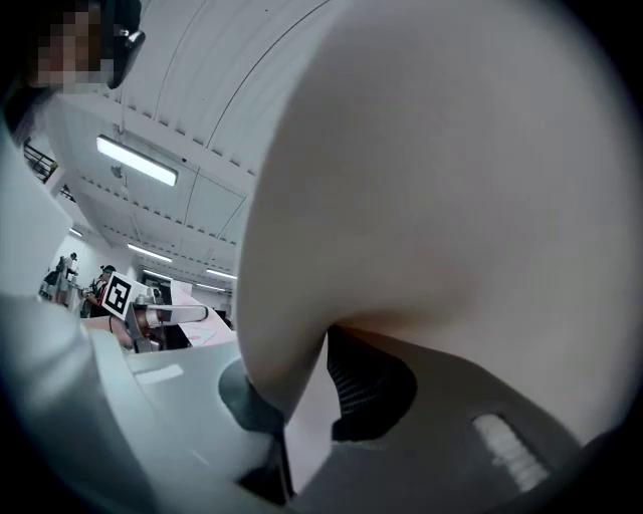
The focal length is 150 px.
1. Please compute the straight-line distance between the spot at pixel (217, 201) and the spot at pixel (200, 179). Answer in meters. Answer in JSON.
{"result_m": 0.43}
2. Please compute the straight-line distance between the spot at pixel (263, 119) and the spot at pixel (209, 292). Answer in meters. Answer in JSON.
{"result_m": 7.44}
3. Please compute the straight-line distance between the spot at pixel (187, 235) and the spot at pixel (239, 214). Answer in meters. Answer in JSON.
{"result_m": 1.46}
4. Need the farther of the spot at pixel (187, 235) and the spot at pixel (209, 292) from the camera. Answer in JSON.
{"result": "spot at pixel (209, 292)"}
5. I'm checking: the spot at pixel (200, 179) further than 3.8m from the camera? Answer in JSON.
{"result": false}
